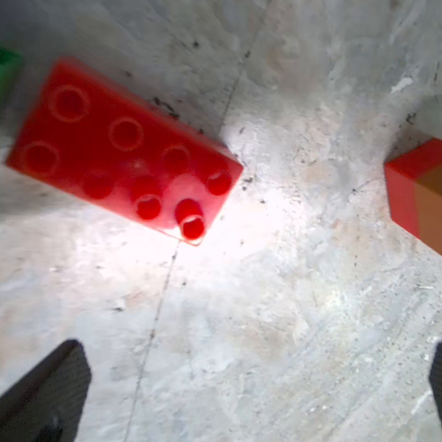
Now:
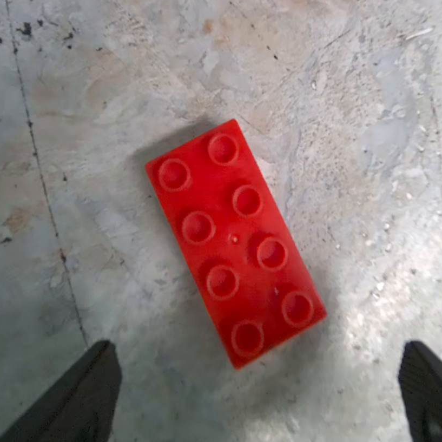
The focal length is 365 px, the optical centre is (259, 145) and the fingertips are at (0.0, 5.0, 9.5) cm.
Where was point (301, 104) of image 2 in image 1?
[347, 299]
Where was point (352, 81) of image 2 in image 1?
[379, 298]
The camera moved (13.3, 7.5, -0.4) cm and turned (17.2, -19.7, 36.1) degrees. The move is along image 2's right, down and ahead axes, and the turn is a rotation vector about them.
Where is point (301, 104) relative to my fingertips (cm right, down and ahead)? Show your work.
Match in image 1: (347, 299)
Lens distortion: small
Without the rotation = (347, 299) rotated by (-17.2, 19.7, -36.1) degrees = (683, 327)
Disparity in x = 683 − 301 = 382 px
Pixels from centre = 683 − 259 = 424 px
Depth = (focal length × move right − pixels from centre × move ahead) ÷ disparity = (365 × 13.3 − 424 × (-0.4)) ÷ 382 = (4854.5 − (-169.6)) ÷ 382 = 5024.1 ÷ 382 = 13.2 cm
Right of the camera = (x − centre x) × depth ÷ focal length = (301 − 259) × 13.2 ÷ 365 = 1.5 cm
Down from the camera = (y − centre y) × depth ÷ focal length = (104 − 145) × 13.2 ÷ 365 = -1.5 cm
From the fingertips = (right, down, depth) − fingertips = (1.5, -1.5, 13.2) − (0.0, 5.0, 9.5) = (1.5, -6.5, 3.7) cm
If I closed now, would that point be between the fingertips? no
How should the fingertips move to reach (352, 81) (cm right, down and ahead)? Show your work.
Match in image 1: (379, 298)
Lens distortion: small
Without the rotation = (379, 298) rotated by (-17.2, 19.7, -36.1) degrees = (729, 301)
Disparity in x = 729 − 352 = 377 px
Pixels from centre = 729 − 259 = 470 px
Depth = (focal length × move right − pixels from centre × move ahead) ÷ disparity = (365 × 13.3 − 470 × (-0.4)) ÷ 377 = (4854.5 − (-188)) ÷ 377 = 5042.5 ÷ 377 = 13.4 cm
Right of the camera ≈ 3.4 cm
Down from the camera ≈ -2.2 cm
From the fingertips = (right, down, depth) − fingertips = (3.4, -2.2, 13.4) − (0.0, 5.0, 9.5) = (3.4, -7.2, 3.9) cm
If I closed now, would that point be between the fingertips? no
